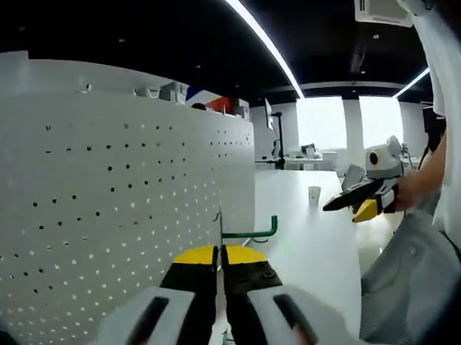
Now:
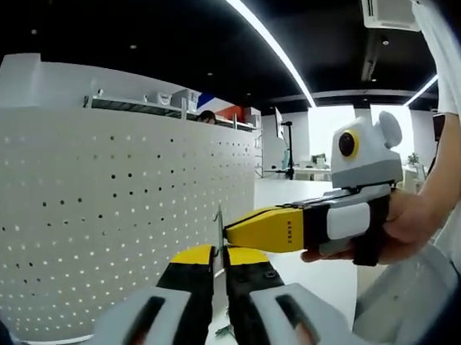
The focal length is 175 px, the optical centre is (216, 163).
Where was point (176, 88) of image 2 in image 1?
[164, 81]
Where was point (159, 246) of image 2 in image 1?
[161, 241]
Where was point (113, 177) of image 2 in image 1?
[110, 169]
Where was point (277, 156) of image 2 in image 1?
[267, 147]
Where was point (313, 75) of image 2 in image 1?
[302, 67]
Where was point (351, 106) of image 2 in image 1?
[339, 97]
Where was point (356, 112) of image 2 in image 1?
[345, 103]
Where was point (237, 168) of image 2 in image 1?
[235, 158]
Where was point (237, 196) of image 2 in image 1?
[236, 186]
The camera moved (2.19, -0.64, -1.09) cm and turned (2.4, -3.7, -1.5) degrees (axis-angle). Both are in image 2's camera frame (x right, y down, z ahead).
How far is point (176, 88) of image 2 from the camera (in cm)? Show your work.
Match in image 1: (164, 81)
Lens distortion: too large to triangulate
Depth ≈ 324.6 cm
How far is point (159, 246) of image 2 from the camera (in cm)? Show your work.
Match in image 1: (161, 241)
Lens distortion: too large to triangulate
Depth ≈ 25.9 cm
